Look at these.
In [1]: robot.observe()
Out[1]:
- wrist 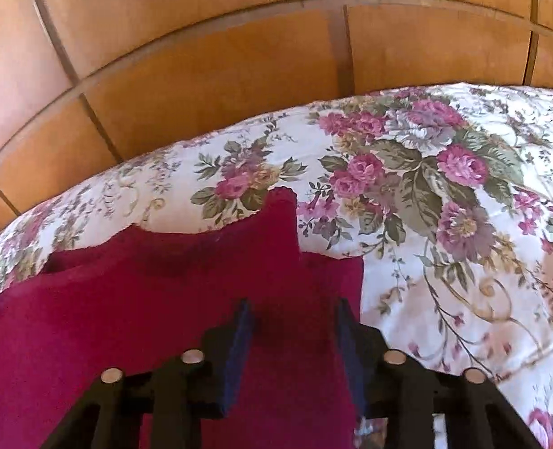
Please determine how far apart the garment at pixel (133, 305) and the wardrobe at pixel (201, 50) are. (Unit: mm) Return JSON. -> {"result_mm": 327}
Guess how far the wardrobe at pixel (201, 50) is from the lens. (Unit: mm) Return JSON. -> {"result_mm": 311}
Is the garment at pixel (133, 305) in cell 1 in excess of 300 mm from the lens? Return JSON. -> {"result": false}
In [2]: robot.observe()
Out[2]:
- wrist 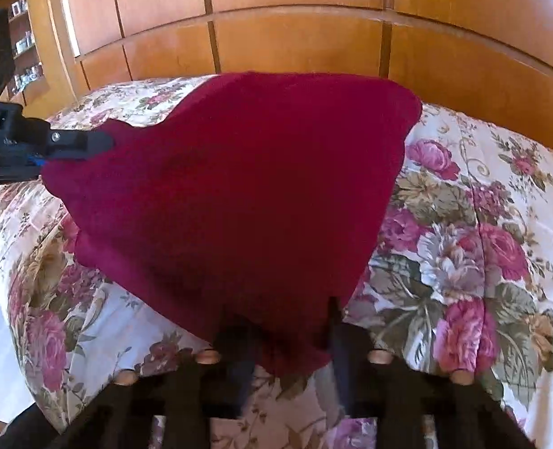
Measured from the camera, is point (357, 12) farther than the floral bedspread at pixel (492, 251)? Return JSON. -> {"result": true}
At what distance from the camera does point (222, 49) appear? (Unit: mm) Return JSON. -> {"result_mm": 556}
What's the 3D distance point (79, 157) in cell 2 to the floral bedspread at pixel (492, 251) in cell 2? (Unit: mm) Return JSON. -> {"result_mm": 293}
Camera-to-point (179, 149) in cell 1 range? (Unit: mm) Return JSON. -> {"result_mm": 322}
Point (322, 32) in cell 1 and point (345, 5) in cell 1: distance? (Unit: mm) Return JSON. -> {"result_mm": 54}
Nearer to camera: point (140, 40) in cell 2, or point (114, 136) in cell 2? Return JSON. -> {"result": "point (114, 136) in cell 2"}
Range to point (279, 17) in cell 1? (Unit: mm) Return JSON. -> {"result_mm": 287}
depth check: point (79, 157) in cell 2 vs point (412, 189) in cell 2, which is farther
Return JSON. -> {"result": "point (412, 189) in cell 2"}
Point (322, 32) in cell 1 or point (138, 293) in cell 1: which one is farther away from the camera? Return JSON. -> {"result": "point (322, 32) in cell 1"}
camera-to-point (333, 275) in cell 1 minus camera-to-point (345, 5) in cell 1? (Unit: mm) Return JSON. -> {"result_mm": -110}
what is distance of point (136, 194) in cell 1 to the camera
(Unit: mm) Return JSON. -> {"result_mm": 282}
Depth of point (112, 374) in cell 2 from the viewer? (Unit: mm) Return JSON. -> {"result_mm": 130}
